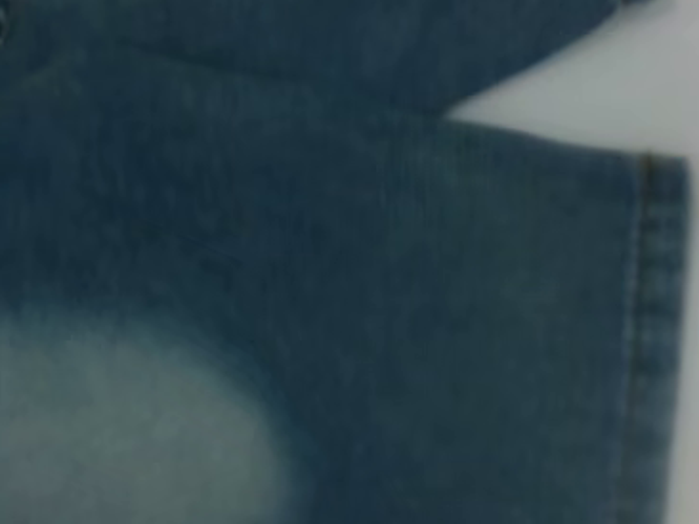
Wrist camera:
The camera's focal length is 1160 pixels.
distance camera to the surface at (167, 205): 43.1cm
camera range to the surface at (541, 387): 38.5cm
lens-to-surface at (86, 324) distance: 42.4cm
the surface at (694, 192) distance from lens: 39.8cm
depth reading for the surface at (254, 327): 41.1cm
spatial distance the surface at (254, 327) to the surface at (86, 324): 6.5cm
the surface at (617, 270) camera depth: 39.2cm
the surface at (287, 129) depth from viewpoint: 43.3cm
